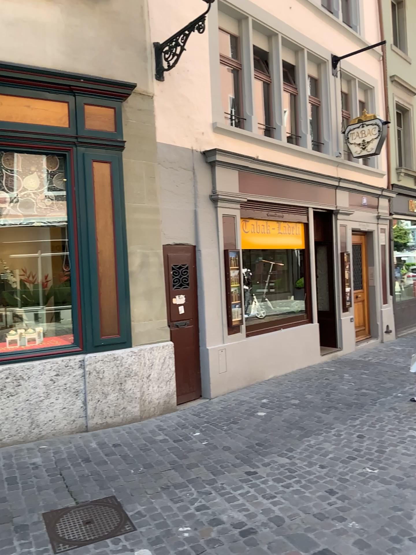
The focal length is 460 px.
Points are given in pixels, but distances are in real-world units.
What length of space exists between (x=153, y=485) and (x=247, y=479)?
70 centimetres

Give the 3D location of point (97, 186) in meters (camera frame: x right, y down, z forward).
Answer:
(-1.16, -0.93, 4.84)

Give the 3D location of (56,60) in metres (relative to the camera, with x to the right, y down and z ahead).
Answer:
(-1.56, -2.19, 4.72)

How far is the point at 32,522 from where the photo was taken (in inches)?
119

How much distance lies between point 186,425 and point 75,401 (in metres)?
1.14

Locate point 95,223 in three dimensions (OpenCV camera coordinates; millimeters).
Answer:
(-1176, -544, 4793)

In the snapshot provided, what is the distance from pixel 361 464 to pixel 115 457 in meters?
2.06

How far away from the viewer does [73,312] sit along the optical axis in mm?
4734

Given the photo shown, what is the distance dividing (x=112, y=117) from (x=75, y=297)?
1.96 m

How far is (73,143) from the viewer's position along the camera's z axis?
184 inches

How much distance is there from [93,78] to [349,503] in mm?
4504

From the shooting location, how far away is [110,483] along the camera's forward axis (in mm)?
3512

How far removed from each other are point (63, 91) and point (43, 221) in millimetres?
1302

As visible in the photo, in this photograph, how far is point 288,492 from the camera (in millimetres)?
3303

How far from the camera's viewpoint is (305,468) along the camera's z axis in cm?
367

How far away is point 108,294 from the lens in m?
4.87

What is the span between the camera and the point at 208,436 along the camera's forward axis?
4402mm

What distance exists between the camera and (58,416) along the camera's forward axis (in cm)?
457
